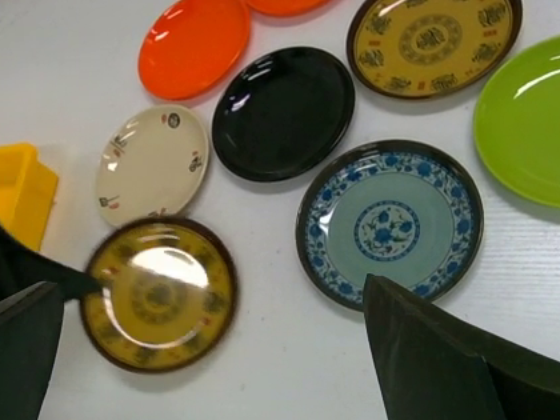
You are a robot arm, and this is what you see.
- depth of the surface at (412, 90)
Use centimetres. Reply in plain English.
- Measured from the camera, the surface at (412, 90) is 48.6 cm away.
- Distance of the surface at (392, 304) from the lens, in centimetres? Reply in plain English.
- By my estimate, the surface at (392, 304) is 12.7 cm from the camera.
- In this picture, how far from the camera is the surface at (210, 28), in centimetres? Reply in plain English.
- The depth at the surface at (210, 28) is 62.0 cm.
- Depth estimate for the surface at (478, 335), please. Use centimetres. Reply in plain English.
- The camera is separated from the surface at (478, 335) by 10.0 cm.
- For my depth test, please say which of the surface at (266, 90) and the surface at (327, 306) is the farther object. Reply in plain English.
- As for the surface at (266, 90) and the surface at (327, 306), the farther away is the surface at (266, 90).
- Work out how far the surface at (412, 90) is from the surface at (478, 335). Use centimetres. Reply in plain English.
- Between the surface at (412, 90) and the surface at (478, 335), the distance is 41.5 cm.
